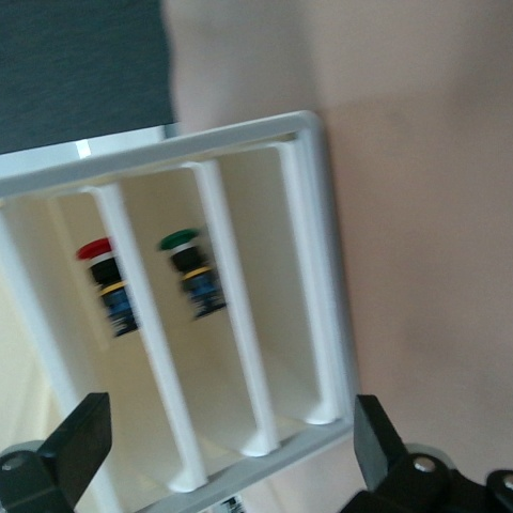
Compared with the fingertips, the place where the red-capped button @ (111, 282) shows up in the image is higher.
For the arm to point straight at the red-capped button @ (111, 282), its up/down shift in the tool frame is 3.1 cm up.
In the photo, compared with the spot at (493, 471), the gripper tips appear higher.
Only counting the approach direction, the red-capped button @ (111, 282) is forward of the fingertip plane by 16.1 cm.
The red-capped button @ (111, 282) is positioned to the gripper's left.
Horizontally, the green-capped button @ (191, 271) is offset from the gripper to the left.
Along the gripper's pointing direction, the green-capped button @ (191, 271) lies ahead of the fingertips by 19.9 cm.
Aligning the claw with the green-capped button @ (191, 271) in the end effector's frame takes 4.8 cm to the left and 3.6 cm up.
